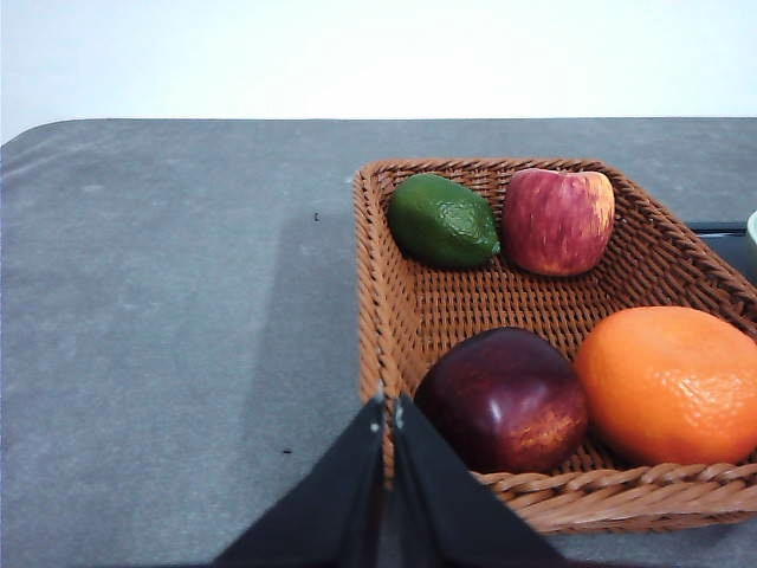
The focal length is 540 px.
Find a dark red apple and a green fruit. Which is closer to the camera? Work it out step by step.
Dark red apple: pixel (503, 397), depth: about 19.8 cm
Green fruit: pixel (440, 221), depth: about 34.9 cm
Depths: 19.8 < 34.9
Closer: dark red apple
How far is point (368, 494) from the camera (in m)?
0.088
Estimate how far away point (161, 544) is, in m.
0.219
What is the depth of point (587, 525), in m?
0.174
